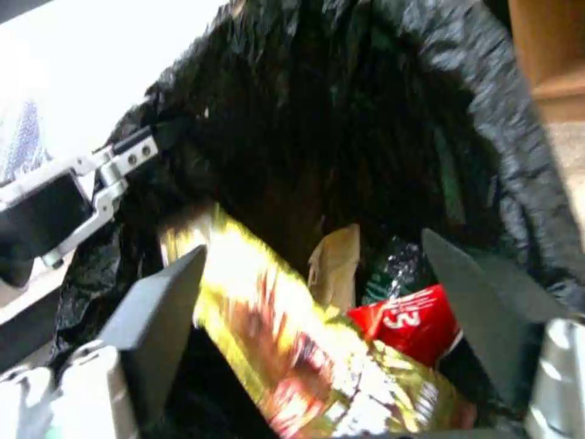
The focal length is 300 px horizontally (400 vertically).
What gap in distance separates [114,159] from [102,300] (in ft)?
0.271

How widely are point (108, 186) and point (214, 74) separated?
0.103m

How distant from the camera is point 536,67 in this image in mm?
806

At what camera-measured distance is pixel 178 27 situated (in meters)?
0.588

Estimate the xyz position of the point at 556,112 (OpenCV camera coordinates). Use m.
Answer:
(0.686, -0.201, 0.773)

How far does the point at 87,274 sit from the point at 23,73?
1.644 ft

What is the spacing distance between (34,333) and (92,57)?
438 millimetres

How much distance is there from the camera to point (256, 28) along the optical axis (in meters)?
0.229

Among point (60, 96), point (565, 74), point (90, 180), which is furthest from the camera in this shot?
point (565, 74)

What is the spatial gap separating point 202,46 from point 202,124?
49 mm

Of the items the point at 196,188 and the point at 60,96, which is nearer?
the point at 196,188

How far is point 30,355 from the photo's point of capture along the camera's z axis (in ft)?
2.065

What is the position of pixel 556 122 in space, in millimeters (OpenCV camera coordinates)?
(676, -179, 763)

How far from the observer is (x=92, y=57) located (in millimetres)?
555

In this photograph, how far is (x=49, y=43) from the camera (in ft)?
1.810

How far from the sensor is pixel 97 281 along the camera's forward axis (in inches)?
9.17

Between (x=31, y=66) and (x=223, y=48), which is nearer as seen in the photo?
(x=223, y=48)

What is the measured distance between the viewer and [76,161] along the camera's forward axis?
8.22 inches

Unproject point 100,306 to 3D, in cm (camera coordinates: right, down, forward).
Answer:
(-14.8, 5.3, 23.1)

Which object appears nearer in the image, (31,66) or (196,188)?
(196,188)

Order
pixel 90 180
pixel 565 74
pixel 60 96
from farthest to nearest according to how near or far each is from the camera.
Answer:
pixel 565 74 > pixel 60 96 > pixel 90 180

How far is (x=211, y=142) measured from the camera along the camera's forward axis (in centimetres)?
26.7

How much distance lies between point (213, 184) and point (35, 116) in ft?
1.525
